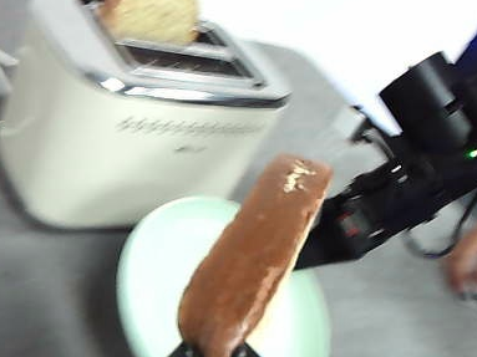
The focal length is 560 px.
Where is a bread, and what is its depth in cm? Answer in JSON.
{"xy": [150, 8], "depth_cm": 52.0}
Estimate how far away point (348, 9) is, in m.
1.27
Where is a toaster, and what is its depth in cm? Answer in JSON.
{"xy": [113, 129], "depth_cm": 46.5}
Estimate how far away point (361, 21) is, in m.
1.33
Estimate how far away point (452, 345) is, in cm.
72.0
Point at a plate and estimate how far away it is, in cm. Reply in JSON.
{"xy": [172, 239], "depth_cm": 49.4}
